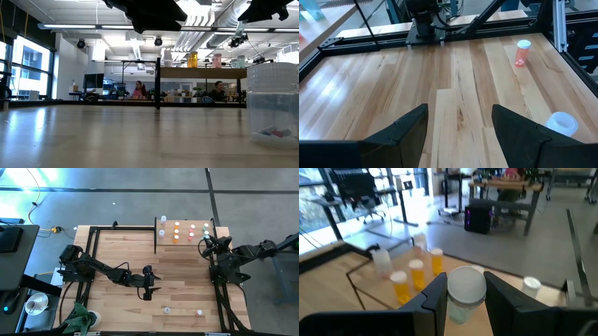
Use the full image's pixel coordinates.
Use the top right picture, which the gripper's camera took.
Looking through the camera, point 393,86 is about thirty-nine centimetres away.
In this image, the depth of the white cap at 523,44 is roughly thirty-five centimetres.
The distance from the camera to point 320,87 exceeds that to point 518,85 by eight centimetres.
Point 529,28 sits forty-seven centimetres from the camera.
